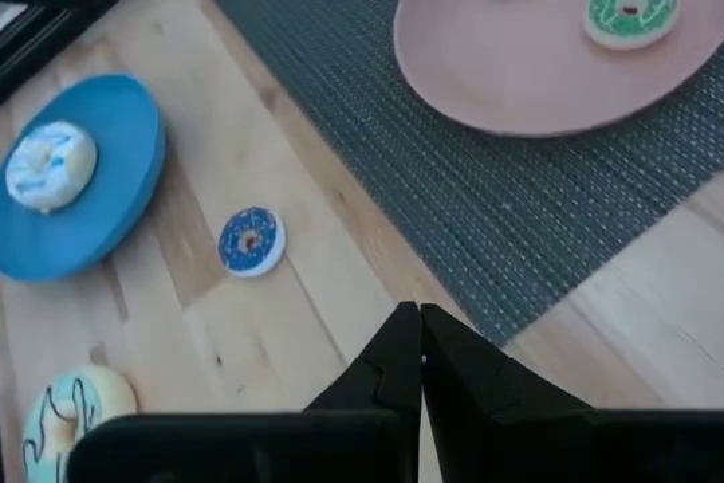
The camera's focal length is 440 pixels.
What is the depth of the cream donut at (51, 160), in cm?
38.4
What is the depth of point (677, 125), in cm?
23.9
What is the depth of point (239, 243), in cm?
30.0
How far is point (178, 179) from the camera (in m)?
0.364
